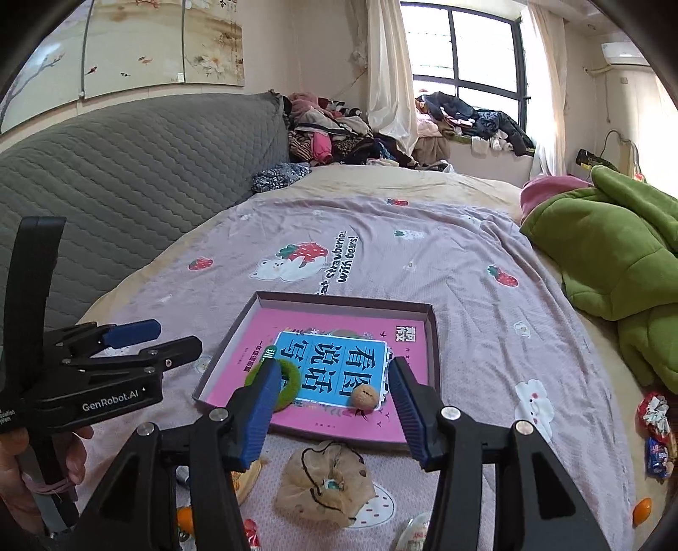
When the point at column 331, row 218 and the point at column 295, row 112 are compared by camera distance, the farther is the point at column 295, row 112.
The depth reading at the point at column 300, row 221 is 73.8 cm.
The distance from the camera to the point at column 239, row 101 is 110.4 cm.
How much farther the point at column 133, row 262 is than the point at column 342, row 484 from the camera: 43.6 cm.
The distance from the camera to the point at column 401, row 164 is 188.9 cm.
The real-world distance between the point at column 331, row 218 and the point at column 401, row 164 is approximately 152.1 cm.
